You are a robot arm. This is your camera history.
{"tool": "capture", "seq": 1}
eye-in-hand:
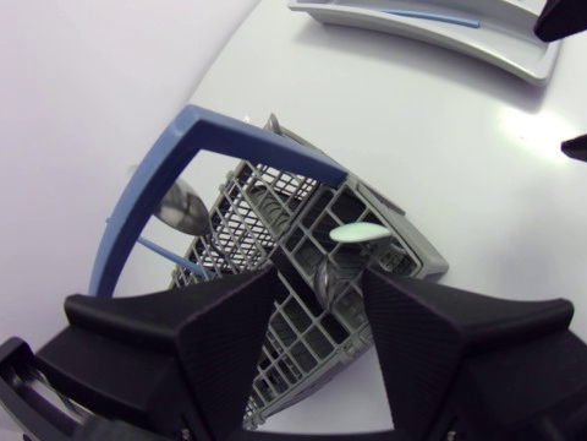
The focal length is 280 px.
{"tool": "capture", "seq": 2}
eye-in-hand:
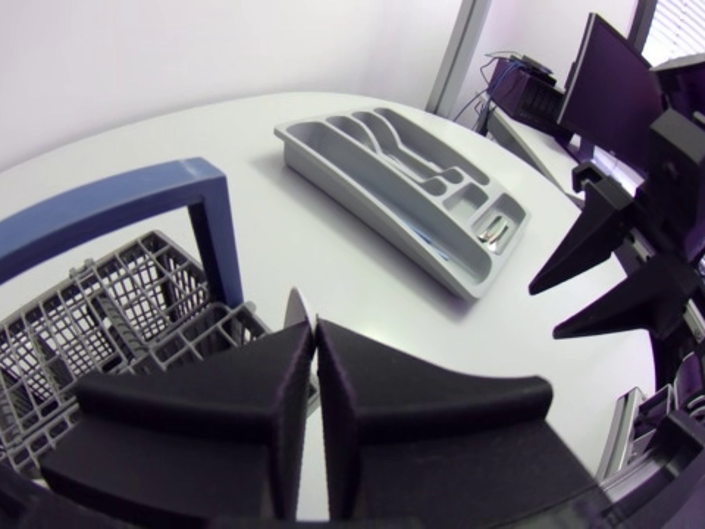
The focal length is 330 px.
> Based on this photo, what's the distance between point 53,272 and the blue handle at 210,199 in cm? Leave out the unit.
31.1
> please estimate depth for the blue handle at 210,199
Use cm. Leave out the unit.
10.5
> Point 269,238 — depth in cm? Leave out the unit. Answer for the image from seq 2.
37.3
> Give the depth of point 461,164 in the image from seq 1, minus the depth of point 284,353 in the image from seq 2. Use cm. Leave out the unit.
13.8
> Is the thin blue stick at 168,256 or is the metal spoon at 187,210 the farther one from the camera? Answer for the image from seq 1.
thin blue stick
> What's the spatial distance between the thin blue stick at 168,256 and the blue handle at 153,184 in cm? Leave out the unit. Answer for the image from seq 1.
12.6
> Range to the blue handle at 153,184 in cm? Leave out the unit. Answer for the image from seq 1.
8.8
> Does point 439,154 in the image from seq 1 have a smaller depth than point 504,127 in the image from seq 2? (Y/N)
Y
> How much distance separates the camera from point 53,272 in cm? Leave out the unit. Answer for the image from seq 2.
25.2
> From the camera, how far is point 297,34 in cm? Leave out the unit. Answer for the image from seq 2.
62.0
